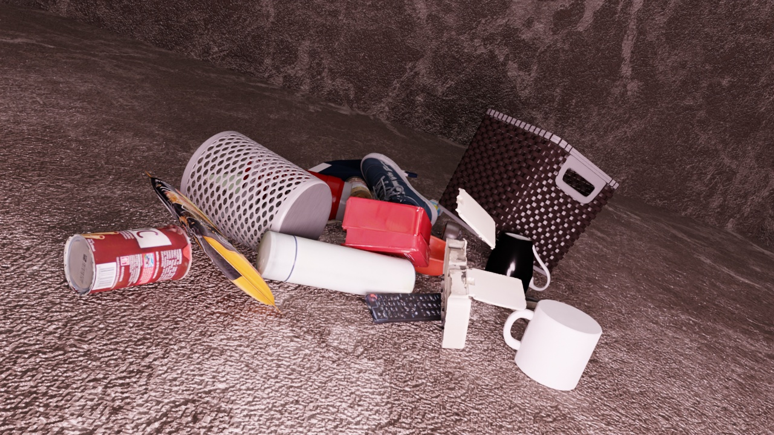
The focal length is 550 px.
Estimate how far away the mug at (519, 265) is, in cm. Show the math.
Opposite edges: (492, 248), (550, 281)
Real size ≈ 12.3 cm
Size in the image = √((550 − 492)² + (281 − 248)²) = 67 px
Distance from the camera = focal length × real size / size in the image = 550 × 12.3 / 67 = 101.0 cm
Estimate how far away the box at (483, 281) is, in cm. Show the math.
Opposite edges: (460, 188), (463, 347)
Real size ≈ 21.7 cm
Size in the image = √((463 − 460)² + (347 − 188)²) = 159 px
Distance from the camera = focal length × real size / size in the image = 550 × 21.7 / 159 = 75.1 cm
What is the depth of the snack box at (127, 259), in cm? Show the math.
Opposite edges: (64, 266), (191, 253)
Real size ≈ 15.1 cm
Size in the image = √((191 − 64)² + (266 − 253)²) = 128 px
Distance from the camera = focal length × real size / size in the image = 550 × 15.1 / 128 = 64.9 cm
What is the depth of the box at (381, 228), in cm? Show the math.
Opposite edges: (342, 221), (430, 240)
Real size ≈ 14.4 cm
Size in the image = √((430 − 342)² + (240 − 221)²) = 90 px
Distance from the camera = focal length × real size / size in the image = 550 × 14.4 / 90 = 88.0 cm
